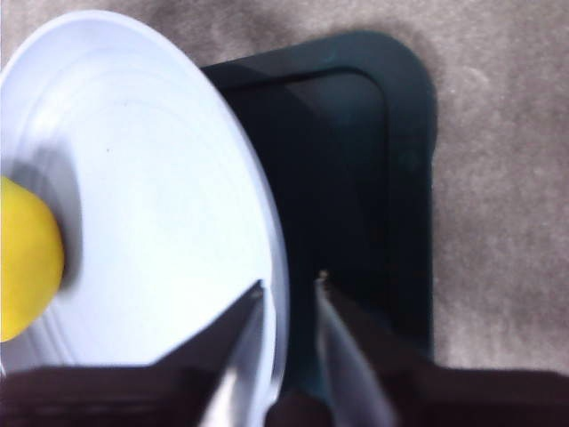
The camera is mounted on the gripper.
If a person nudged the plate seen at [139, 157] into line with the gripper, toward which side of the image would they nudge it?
right

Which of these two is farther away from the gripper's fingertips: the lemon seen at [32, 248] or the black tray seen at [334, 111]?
lemon

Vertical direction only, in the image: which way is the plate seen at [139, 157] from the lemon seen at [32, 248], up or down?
up

